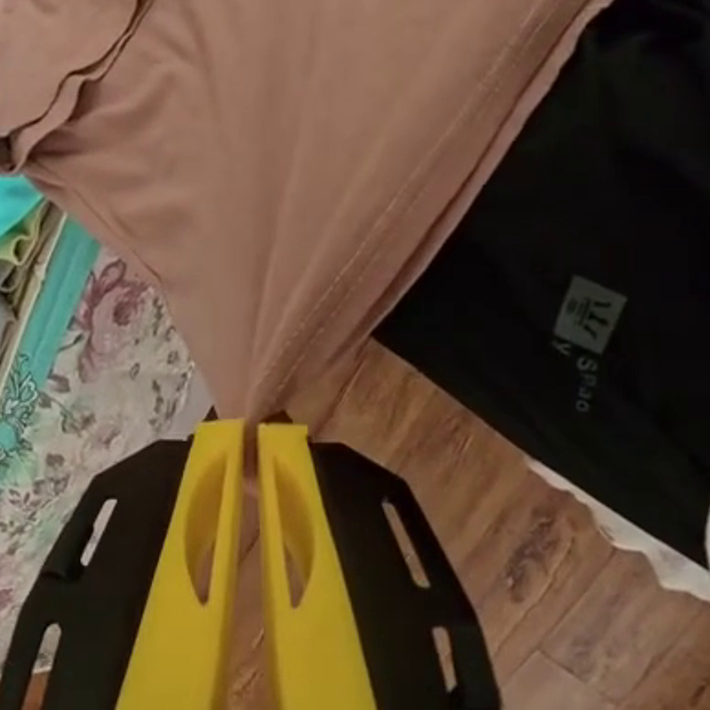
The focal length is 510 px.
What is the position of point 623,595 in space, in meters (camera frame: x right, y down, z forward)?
(0.493, 0.400, 0.793)

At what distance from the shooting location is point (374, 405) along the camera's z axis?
0.91 m

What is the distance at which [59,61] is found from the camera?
1.071ft

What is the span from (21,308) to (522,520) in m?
0.81

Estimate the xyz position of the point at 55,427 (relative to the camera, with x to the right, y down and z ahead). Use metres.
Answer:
(-0.295, 0.065, 0.449)

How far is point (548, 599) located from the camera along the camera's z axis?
819 millimetres

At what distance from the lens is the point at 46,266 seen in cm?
37.3

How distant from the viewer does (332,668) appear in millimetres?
65

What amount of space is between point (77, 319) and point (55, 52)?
0.763 feet

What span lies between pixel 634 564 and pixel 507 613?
24.3 centimetres

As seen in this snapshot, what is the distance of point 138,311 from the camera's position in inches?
19.58

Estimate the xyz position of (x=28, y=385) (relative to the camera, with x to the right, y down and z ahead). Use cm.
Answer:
(-28.6, 1.9, 39.3)

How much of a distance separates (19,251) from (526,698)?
104.2cm

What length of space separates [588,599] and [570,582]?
49 millimetres

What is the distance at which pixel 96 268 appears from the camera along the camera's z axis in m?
0.42

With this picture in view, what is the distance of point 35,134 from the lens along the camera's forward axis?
298 millimetres

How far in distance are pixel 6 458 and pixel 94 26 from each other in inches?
15.31

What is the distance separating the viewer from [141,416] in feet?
1.91
